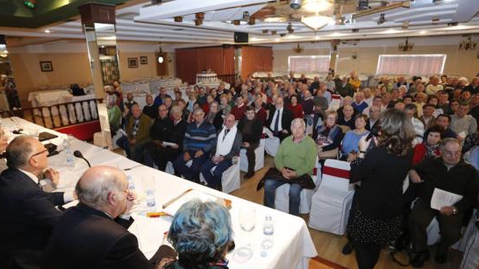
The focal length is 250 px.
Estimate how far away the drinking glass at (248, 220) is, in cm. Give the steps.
Endpoints: (247, 206), (247, 231)
Real size ≈ 17.7 cm
Apparent size = 231 − 206 = 25 px
Depth = focal length × real size / apparent size = 250 × 17.7 / 25 = 177.0 cm
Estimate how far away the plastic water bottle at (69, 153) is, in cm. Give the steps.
Endpoints: (65, 138), (71, 167)
Real size ≈ 36.4 cm
Apparent size = √((71 − 65)² + (167 − 138)²) = 30 px
Depth = focal length × real size / apparent size = 250 × 36.4 / 30 = 303.3 cm
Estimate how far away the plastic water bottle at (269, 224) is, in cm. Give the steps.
Endpoints: (268, 214), (268, 235)
Real size ≈ 14.4 cm
Apparent size = 235 − 214 = 21 px
Depth = focal length × real size / apparent size = 250 × 14.4 / 21 = 171.4 cm
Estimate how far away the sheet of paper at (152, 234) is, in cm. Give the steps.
Endpoints: (149, 217), (149, 258)
Real size ≈ 29.2 cm
Apparent size = 258 − 217 = 41 px
Depth = focal length × real size / apparent size = 250 × 29.2 / 41 = 178.0 cm
